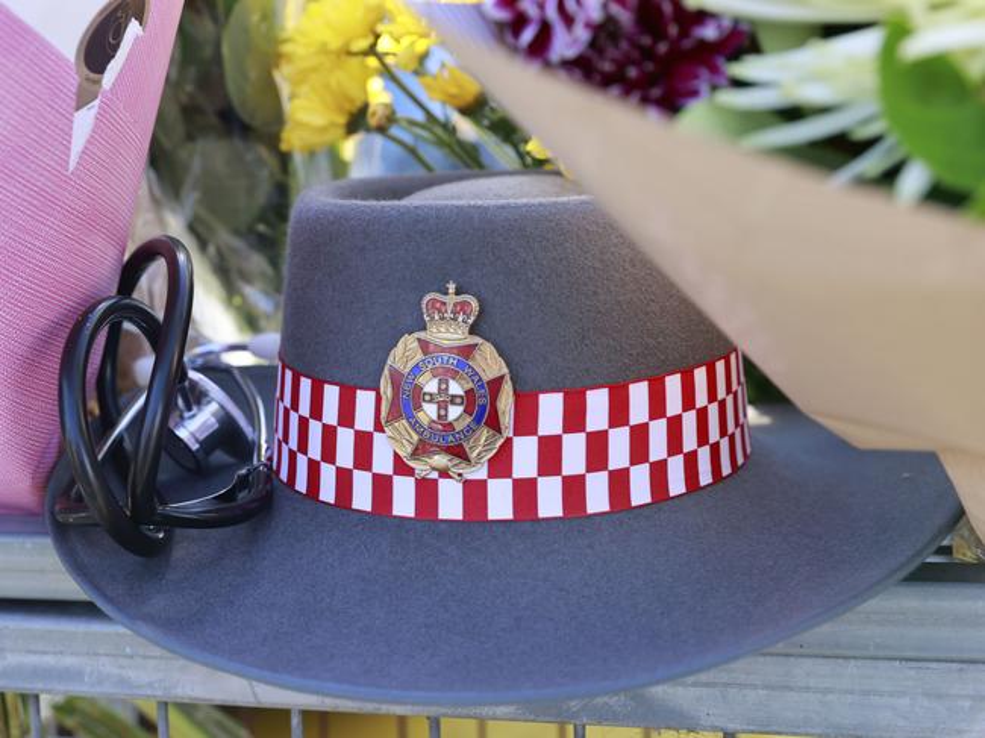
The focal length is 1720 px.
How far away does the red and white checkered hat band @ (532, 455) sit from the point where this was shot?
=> 628 millimetres.
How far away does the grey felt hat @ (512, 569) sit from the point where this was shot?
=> 614 millimetres.
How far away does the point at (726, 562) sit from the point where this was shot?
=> 610 millimetres.
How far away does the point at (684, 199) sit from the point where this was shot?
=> 424 millimetres.
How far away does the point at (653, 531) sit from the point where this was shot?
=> 628 millimetres.
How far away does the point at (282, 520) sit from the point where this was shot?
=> 658 millimetres.
